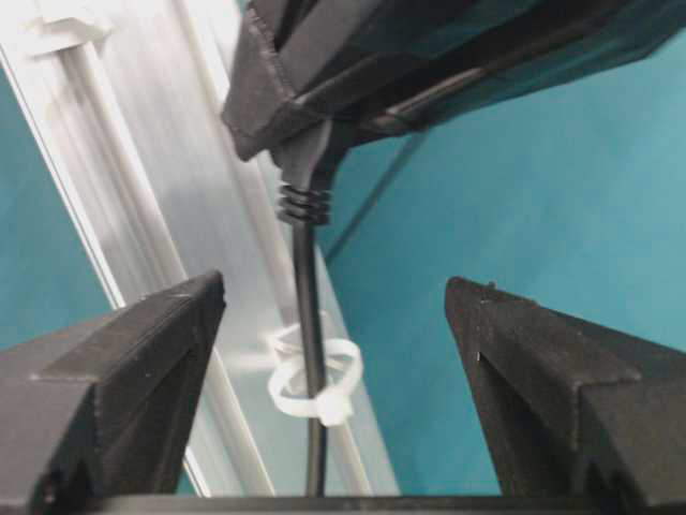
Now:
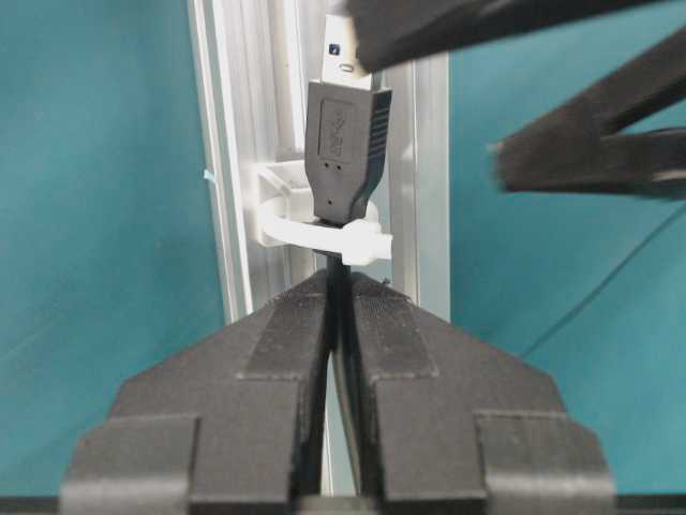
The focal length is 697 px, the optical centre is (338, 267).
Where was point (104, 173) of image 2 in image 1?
out of view
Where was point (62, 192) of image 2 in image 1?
out of view
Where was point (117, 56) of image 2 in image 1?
out of view
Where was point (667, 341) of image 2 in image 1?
[542, 135]
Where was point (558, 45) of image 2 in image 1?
out of view
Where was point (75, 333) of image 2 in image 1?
out of view
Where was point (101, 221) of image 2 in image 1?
out of view
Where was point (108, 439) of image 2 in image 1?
out of view
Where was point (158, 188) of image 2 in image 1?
out of view
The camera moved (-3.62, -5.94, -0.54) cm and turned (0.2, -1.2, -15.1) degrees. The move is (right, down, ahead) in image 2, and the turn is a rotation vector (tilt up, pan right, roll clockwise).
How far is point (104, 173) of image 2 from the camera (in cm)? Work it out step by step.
Same point in image 1: out of view, so can't triangulate
Depth by eye ≈ 18.3 cm
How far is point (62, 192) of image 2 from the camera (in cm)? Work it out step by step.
Same point in image 1: out of view, so can't triangulate
Depth by eye ≈ 18.0 cm
